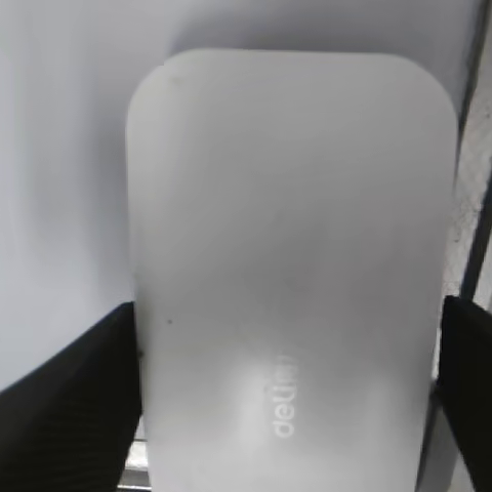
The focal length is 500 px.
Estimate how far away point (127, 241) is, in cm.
14.2
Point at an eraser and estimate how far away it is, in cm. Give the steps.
Location: (290, 205)
Opposite edges: (134, 270), (442, 270)
Size in the image = 442 - 134 = 308 px
True size ≈ 6.3 cm
Distance from the camera = focal length · true size / size in the image = 500 · 6.3 / 308 = 10.2 cm
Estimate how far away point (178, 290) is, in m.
0.102
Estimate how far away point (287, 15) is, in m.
0.115
